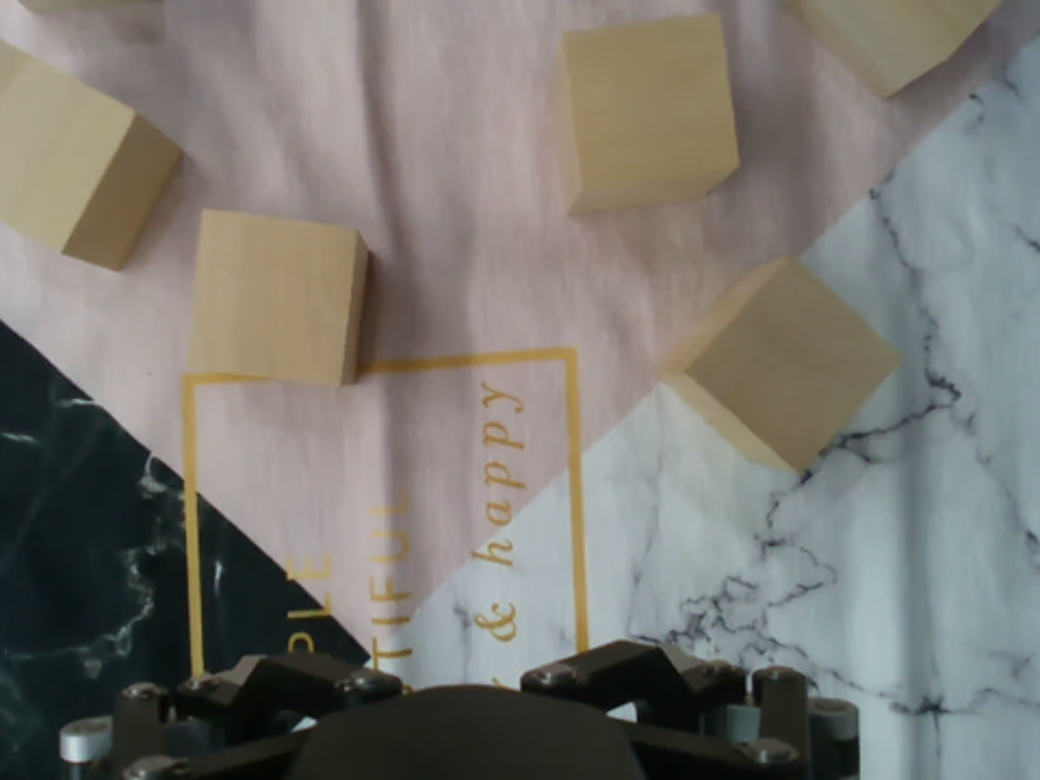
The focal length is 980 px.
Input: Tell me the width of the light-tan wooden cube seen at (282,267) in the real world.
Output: 6.2 cm
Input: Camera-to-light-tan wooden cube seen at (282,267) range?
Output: 36.6 cm
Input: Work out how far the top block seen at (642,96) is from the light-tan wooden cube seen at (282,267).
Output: 14.9 cm
